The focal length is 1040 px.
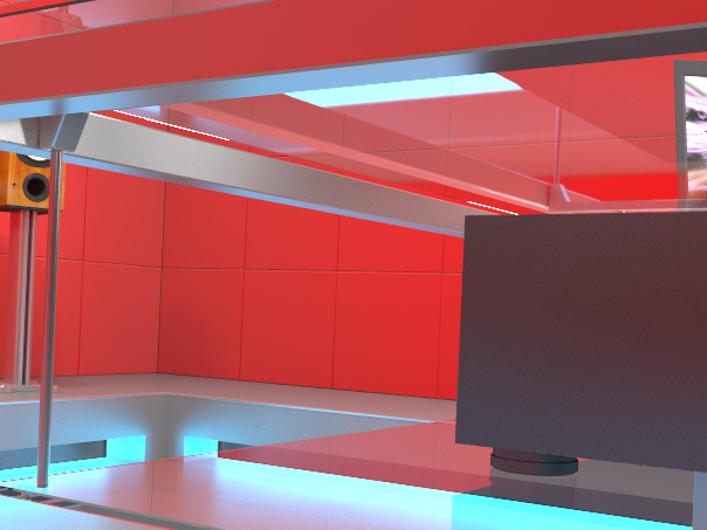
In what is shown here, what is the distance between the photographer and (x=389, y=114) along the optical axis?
1.90 feet

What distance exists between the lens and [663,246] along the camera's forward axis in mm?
579

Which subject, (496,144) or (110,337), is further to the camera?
(110,337)

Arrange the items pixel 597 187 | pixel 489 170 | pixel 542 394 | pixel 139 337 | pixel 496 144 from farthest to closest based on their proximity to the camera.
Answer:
pixel 139 337, pixel 597 187, pixel 489 170, pixel 496 144, pixel 542 394

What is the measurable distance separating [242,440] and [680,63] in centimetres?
328

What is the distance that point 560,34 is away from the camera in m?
0.29

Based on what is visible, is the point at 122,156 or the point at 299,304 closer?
the point at 122,156

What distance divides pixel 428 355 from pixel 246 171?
11.5ft

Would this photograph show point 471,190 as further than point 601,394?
Yes

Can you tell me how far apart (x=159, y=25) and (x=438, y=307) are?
149 inches

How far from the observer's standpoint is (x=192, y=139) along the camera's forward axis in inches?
24.7

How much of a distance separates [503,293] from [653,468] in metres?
0.17

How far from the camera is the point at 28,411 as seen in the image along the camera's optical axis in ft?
10.7

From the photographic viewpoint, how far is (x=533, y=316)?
62cm

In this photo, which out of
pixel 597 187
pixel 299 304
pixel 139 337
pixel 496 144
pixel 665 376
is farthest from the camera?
pixel 139 337

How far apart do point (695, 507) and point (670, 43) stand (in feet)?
1.09

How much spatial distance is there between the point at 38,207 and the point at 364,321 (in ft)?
4.62

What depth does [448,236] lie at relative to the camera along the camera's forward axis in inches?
162

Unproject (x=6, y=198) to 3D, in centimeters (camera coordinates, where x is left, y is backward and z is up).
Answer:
(119, -354, 23)

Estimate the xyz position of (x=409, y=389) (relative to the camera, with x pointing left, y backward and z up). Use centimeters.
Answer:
(-22, -418, -50)

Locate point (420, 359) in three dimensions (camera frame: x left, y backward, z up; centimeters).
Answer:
(-27, -415, -38)

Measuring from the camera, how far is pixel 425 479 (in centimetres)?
59

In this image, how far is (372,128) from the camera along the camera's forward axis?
625mm
